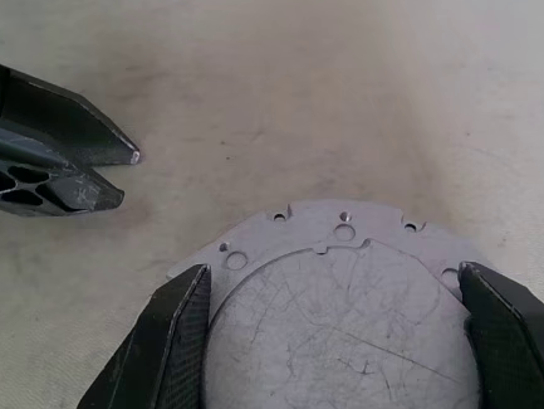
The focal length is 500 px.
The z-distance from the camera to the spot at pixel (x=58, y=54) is 22.8 centimetres.
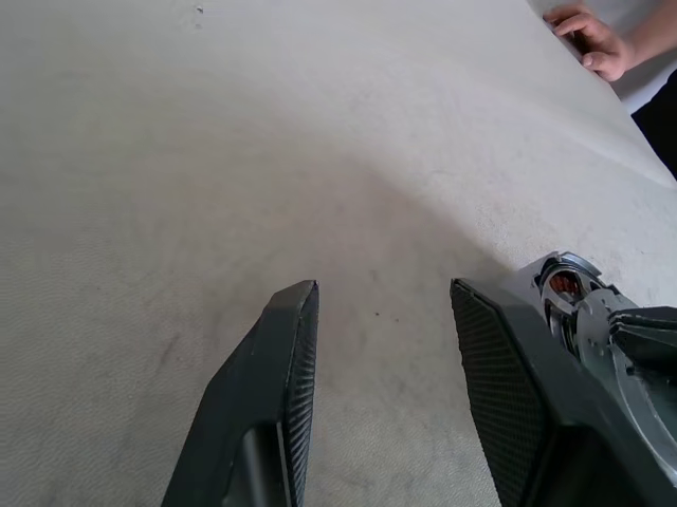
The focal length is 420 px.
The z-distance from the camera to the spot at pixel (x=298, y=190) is 15.7 centimetres.
